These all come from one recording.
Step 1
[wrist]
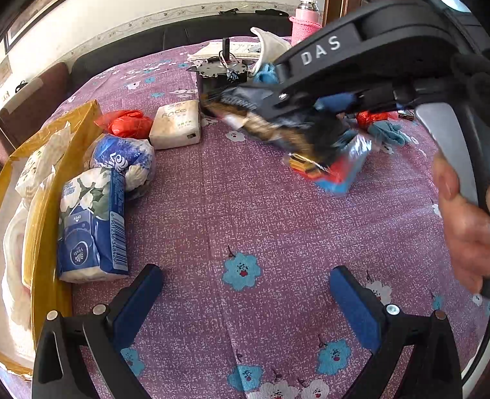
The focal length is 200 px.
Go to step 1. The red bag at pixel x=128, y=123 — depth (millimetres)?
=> 156
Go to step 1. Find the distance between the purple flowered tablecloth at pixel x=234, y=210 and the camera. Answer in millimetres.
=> 137
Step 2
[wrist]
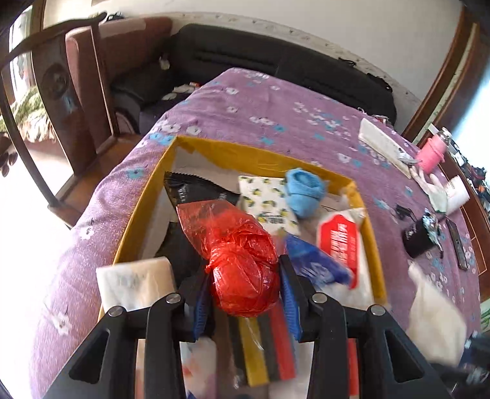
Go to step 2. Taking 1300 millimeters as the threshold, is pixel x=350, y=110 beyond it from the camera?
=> nope
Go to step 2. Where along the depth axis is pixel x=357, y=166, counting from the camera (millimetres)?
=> 331
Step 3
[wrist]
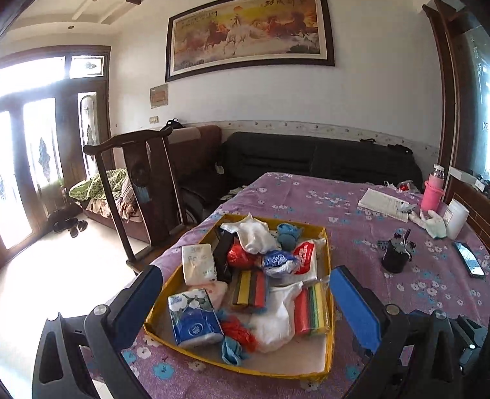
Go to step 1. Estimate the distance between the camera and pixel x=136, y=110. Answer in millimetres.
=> 176
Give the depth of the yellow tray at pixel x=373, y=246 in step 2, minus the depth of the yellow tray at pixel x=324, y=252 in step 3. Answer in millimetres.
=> -162
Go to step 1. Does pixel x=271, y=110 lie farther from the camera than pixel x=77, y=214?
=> yep
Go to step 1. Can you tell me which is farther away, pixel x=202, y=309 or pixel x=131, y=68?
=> pixel x=131, y=68
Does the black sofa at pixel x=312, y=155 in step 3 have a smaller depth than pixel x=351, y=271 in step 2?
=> nope
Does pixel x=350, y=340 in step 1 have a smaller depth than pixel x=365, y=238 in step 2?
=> yep
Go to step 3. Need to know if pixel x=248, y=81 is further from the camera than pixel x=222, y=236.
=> yep
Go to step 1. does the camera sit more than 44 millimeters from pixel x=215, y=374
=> yep
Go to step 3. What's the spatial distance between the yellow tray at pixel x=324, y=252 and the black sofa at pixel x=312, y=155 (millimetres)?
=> 1398
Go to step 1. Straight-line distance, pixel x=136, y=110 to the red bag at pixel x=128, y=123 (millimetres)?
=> 30
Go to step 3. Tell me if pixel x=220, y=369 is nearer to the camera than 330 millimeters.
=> yep
